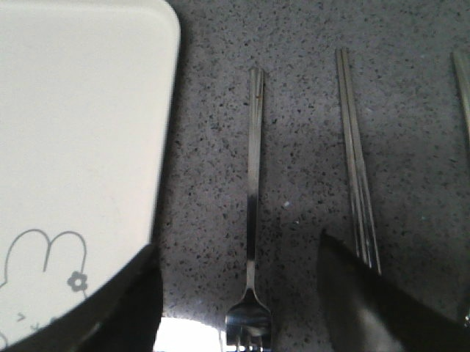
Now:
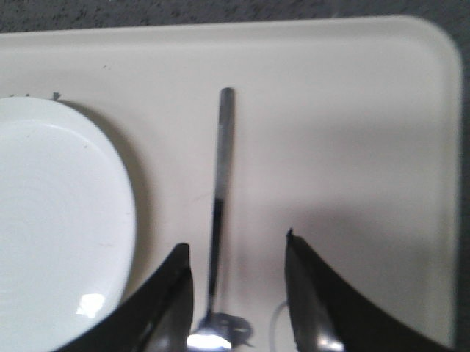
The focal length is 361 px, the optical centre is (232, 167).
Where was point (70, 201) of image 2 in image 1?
out of view
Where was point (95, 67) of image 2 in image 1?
out of view
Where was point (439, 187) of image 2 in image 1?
[156, 133]
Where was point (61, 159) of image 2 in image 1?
out of view
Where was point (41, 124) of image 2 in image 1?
out of view
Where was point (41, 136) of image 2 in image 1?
out of view
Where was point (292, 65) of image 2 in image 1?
[55, 24]
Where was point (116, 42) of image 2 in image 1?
out of view
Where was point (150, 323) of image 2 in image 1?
on the gripper
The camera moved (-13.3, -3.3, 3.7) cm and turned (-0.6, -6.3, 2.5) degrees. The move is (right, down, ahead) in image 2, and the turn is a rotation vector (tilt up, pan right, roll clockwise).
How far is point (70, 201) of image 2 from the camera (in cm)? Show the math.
In image 1: out of view, so can't triangulate
Estimated depth ≈ 23.0 cm
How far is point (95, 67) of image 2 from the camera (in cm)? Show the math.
In image 1: out of view, so can't triangulate
Estimated depth ≈ 24.2 cm
